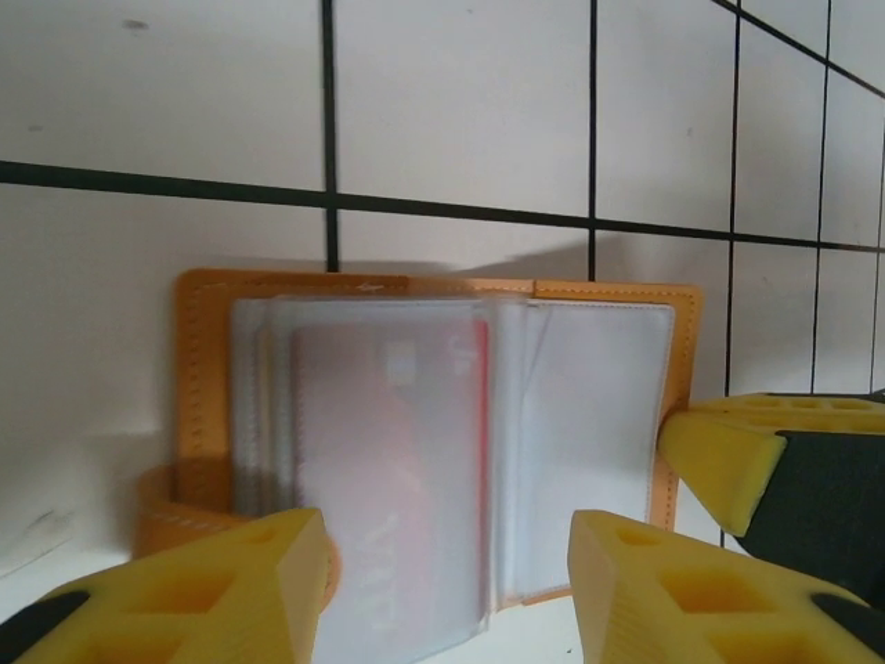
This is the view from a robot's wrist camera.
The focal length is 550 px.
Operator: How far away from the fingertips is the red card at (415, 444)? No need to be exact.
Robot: 5 cm
